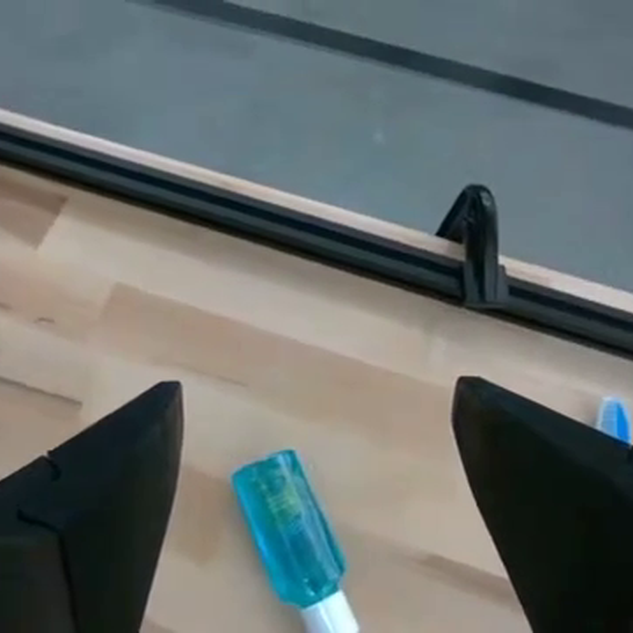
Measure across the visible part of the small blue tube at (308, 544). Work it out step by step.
Actual size ≈ 3.7 cm
Edge pixels: (262, 563), (334, 535)
Apparent size = sqrt((334 - 262)^2 + (563 - 535)^2) = 77 px
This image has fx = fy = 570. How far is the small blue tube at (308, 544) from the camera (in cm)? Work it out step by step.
Depth = focal length * actual size / apparent size = 570 * 3.7 / 77 = 27.4 cm
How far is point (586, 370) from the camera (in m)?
0.334
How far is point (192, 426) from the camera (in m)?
0.315
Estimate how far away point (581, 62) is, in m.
1.650
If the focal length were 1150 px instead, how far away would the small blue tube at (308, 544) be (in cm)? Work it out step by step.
Depth = focal length * actual size / apparent size = 1150 * 3.7 / 77 = 55.3 cm
